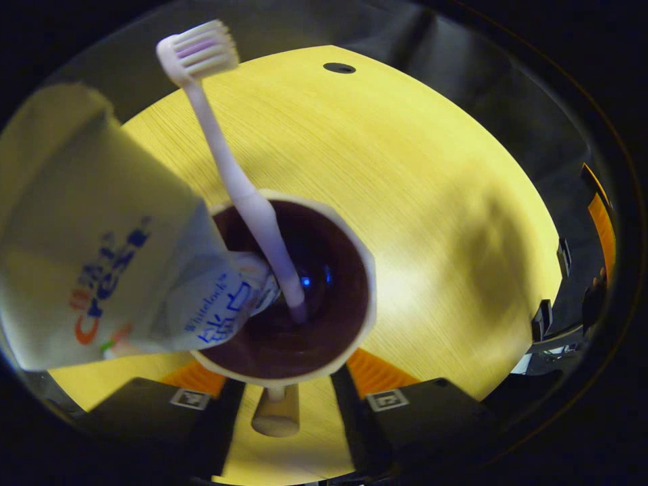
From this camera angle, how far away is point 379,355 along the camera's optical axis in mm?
172

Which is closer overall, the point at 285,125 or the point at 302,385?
the point at 302,385

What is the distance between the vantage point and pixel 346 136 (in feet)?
0.678

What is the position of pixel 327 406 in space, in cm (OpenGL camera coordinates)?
(1.1, -18.1, -15.5)

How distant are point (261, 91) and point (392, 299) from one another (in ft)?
1.025

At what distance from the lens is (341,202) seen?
19.1 cm

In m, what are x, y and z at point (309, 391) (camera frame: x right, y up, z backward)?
(-0.007, -0.155, -0.156)

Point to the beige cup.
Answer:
(363, 270)

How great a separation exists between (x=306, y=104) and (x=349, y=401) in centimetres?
30.1

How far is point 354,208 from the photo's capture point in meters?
0.192

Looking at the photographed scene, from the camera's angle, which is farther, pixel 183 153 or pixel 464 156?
pixel 464 156

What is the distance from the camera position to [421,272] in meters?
0.191

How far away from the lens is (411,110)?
0.234 meters

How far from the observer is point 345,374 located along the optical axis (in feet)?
0.289

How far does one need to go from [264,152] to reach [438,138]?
22.5 cm

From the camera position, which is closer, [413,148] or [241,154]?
[241,154]

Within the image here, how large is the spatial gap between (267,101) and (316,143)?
0.099 m

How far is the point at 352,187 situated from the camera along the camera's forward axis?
19.5 cm
